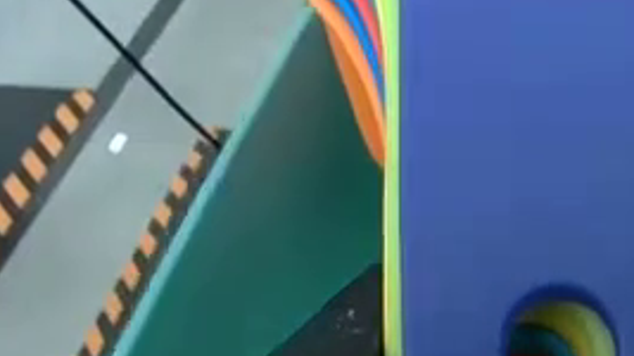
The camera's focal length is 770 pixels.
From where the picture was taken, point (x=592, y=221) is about 73 millimeters away.
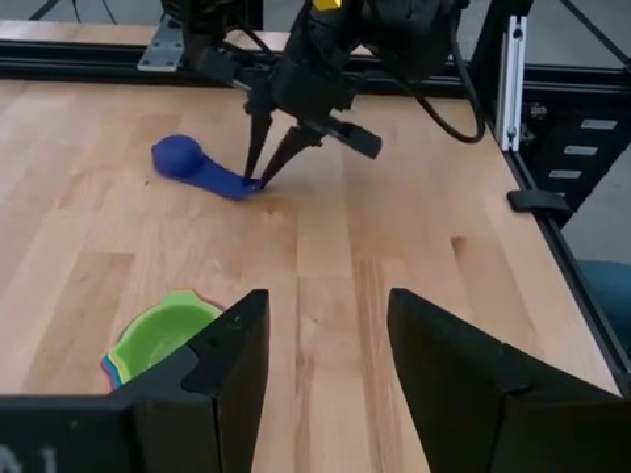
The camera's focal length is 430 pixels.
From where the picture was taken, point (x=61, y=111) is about 487 millimeters away.
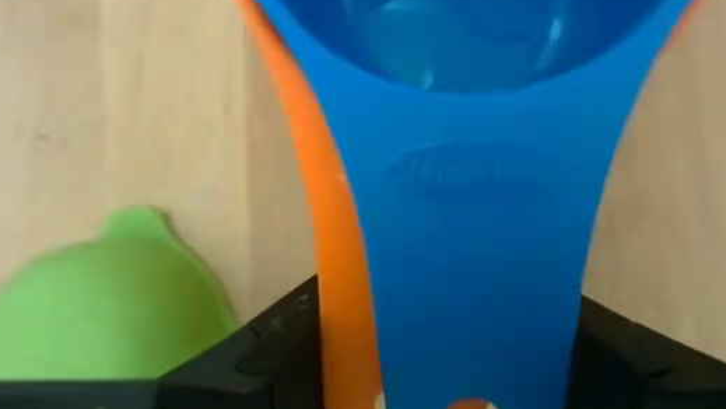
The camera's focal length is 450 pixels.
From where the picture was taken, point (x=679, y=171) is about 112 millimeters away.
